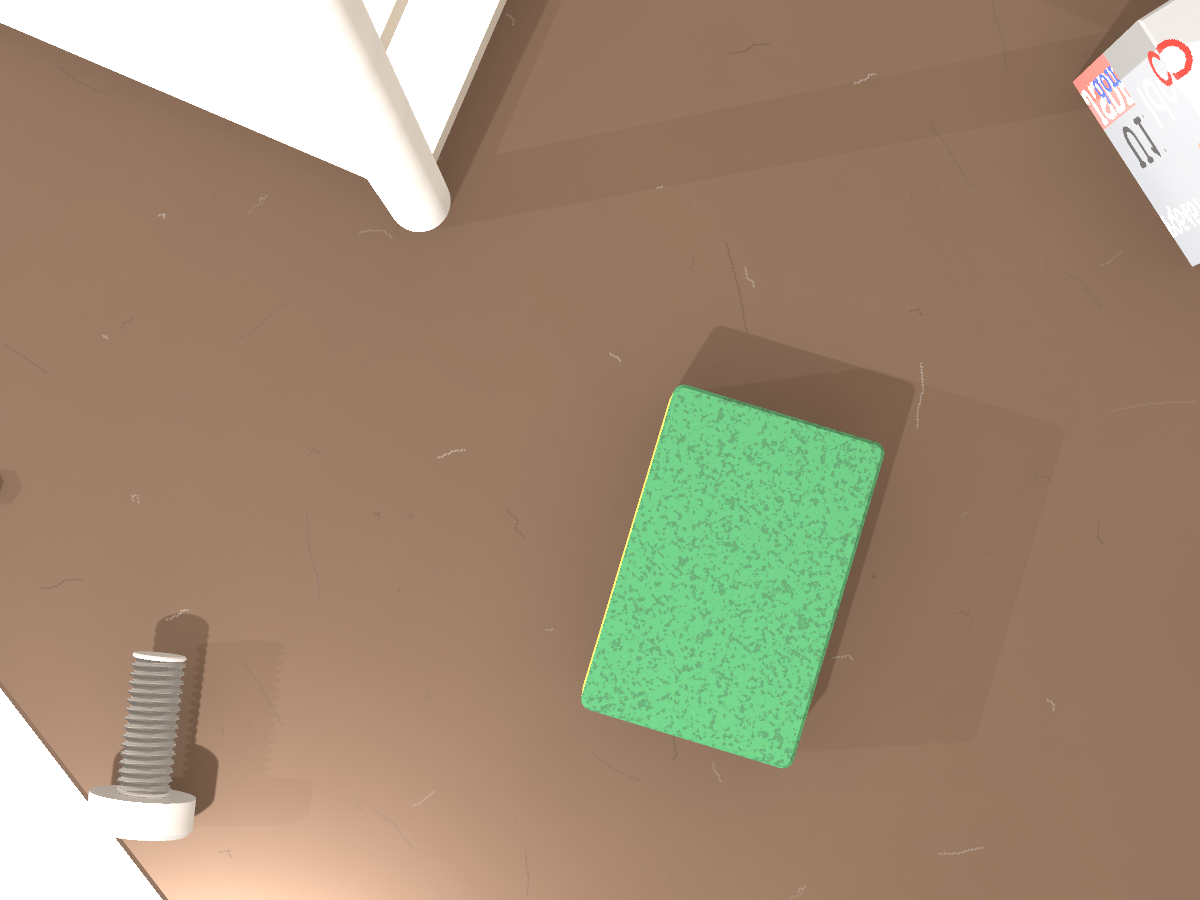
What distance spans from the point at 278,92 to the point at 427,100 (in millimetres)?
44

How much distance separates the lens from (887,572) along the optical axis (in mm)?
578

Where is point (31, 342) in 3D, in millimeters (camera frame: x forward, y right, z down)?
(581, -171, -32)

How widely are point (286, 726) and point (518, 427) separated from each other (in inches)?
4.43

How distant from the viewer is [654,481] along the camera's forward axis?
1.779 feet

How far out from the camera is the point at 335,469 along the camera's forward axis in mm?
579

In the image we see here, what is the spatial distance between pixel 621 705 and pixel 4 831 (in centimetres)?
76.6

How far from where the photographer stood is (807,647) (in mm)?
540

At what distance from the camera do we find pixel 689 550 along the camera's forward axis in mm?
541

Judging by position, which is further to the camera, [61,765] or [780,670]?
[61,765]

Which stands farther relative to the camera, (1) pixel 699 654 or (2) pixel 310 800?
(2) pixel 310 800

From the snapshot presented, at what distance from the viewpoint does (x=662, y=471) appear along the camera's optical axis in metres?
0.542

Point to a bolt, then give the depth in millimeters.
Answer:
(146, 760), 555 millimeters

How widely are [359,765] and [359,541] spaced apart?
6.7 cm

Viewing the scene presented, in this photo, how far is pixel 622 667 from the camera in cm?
54.0

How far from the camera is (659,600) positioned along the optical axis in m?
0.541

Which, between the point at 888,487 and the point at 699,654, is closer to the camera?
the point at 699,654

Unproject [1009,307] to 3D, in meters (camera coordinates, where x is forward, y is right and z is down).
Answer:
(0.581, 0.123, -0.043)
